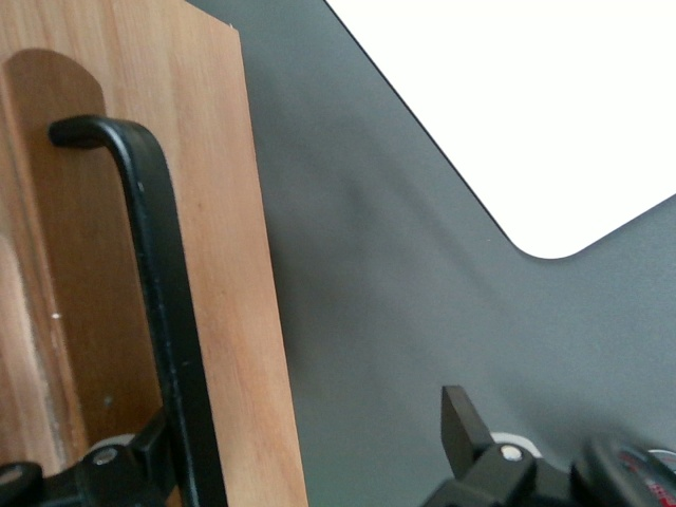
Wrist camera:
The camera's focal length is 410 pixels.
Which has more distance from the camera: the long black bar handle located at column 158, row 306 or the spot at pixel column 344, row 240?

the spot at pixel column 344, row 240

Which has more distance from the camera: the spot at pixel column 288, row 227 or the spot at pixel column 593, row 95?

the spot at pixel column 288, row 227

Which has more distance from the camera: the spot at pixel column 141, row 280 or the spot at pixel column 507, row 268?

the spot at pixel column 507, row 268

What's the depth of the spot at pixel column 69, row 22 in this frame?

5.4 inches

